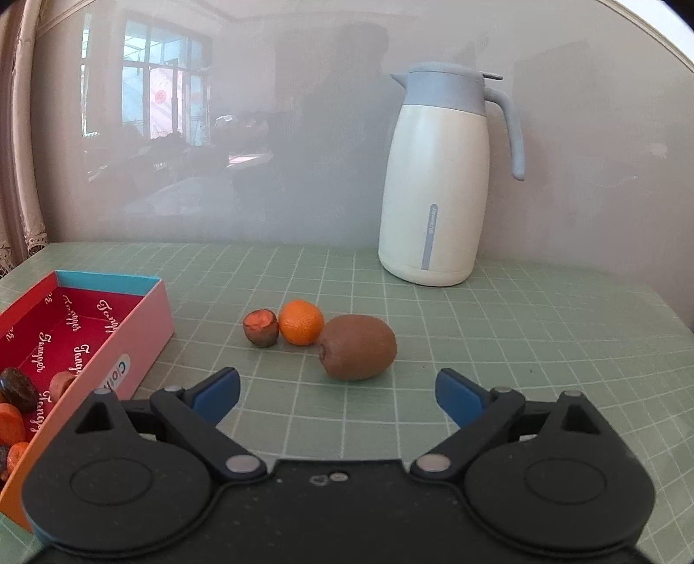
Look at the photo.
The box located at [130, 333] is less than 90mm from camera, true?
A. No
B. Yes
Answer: A
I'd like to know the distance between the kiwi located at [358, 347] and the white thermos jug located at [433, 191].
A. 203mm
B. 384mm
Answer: A
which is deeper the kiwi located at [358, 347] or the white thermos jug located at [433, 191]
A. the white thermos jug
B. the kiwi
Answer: A
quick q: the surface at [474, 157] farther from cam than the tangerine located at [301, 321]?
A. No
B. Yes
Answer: B
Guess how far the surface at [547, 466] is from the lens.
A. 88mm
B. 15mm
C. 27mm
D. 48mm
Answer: D
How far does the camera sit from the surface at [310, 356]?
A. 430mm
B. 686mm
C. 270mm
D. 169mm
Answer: C
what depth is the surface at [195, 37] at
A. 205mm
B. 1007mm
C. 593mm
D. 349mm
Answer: D
